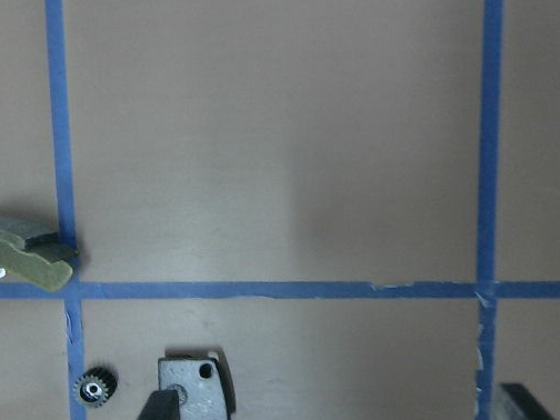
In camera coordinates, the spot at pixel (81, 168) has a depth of 30.0 cm.
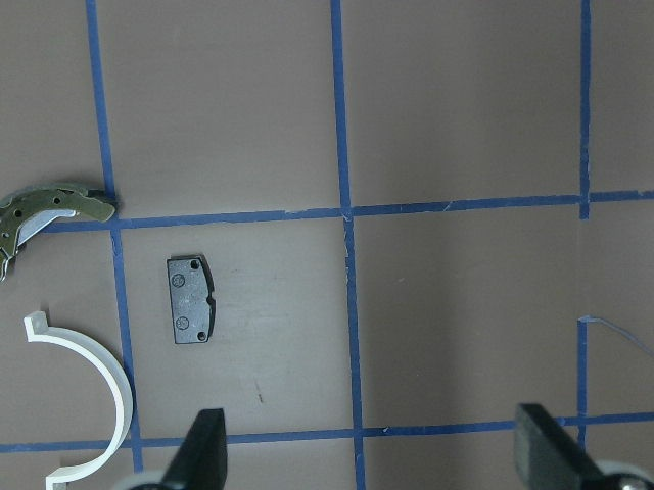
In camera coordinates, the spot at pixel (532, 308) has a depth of 49.4 cm.
